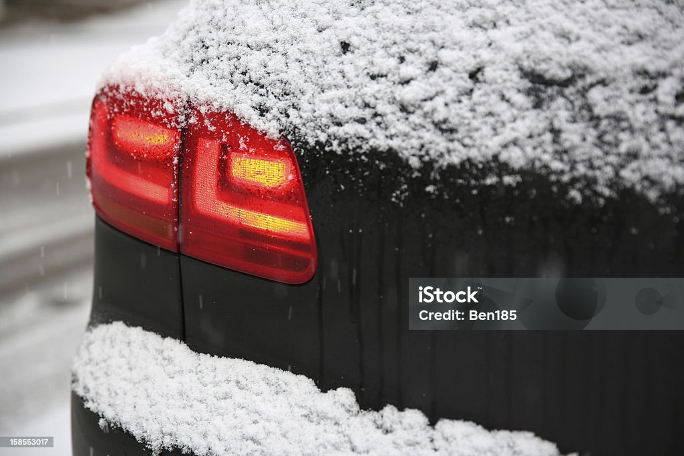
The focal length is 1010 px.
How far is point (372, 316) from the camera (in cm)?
120.9
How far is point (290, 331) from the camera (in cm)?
126.7
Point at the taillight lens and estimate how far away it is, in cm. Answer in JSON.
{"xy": [244, 201], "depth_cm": 127.0}
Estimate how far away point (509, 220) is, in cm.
112.9
